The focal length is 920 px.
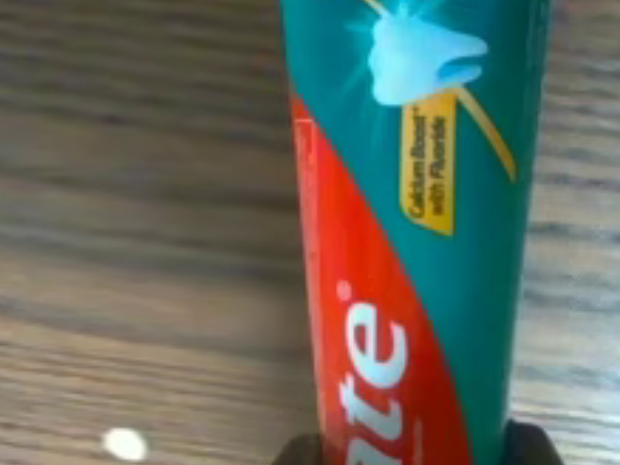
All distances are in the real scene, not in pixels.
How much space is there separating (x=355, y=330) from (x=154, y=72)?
1.77 inches

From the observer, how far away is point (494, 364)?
0.08 meters

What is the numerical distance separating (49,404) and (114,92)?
4.5 cm

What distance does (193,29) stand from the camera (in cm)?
10.4

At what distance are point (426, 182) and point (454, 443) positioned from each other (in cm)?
2.2

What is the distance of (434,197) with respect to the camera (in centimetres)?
7.4

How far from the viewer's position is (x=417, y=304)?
76 millimetres

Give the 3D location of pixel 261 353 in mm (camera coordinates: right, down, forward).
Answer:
(-6, 15, 119)

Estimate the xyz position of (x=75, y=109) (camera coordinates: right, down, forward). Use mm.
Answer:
(-28, -15, 111)

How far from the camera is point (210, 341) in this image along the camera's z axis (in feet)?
0.39

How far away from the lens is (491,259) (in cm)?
7.6

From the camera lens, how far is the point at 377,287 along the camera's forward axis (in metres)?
0.08

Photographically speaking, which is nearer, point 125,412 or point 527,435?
point 527,435

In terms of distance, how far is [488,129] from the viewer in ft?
0.24

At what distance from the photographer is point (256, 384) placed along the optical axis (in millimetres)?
121

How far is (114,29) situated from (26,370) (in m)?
0.05

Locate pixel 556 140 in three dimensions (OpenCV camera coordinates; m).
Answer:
(0.028, -0.010, 0.101)

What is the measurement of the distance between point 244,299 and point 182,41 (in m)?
0.03
